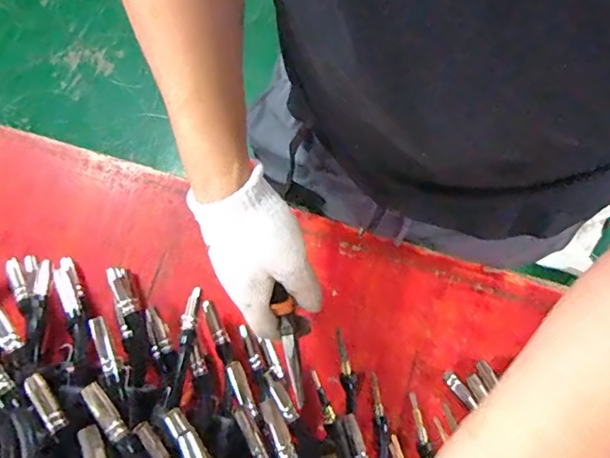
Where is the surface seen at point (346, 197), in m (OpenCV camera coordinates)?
(0.047, -0.036, 0.537)

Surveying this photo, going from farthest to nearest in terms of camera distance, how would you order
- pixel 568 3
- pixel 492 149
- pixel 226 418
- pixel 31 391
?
pixel 226 418 > pixel 31 391 > pixel 492 149 > pixel 568 3

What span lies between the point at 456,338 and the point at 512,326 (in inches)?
2.55

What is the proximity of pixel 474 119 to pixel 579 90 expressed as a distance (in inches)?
2.80

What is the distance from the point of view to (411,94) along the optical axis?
1.186ft

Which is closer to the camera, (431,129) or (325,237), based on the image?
(431,129)

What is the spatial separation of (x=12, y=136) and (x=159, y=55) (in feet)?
1.360

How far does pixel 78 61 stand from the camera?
59.29 inches

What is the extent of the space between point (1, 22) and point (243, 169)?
1628 millimetres

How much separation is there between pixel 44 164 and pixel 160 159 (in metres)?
0.835

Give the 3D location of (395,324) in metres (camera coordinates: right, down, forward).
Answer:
(0.108, 0.113, 0.563)

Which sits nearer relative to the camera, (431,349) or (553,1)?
(553,1)

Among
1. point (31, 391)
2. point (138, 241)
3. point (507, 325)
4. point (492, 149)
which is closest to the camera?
point (492, 149)

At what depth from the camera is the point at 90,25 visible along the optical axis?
60.28 inches

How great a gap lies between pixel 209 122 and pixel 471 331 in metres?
0.393

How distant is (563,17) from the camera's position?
28.8 centimetres

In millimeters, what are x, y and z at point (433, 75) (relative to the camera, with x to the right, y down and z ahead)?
(94, -112, 346)

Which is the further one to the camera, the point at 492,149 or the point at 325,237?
the point at 325,237

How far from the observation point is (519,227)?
0.418 meters

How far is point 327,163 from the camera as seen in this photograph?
516 millimetres

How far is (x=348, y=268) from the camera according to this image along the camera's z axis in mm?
569

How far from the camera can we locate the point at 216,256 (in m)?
0.375

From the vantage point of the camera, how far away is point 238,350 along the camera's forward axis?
0.527 metres
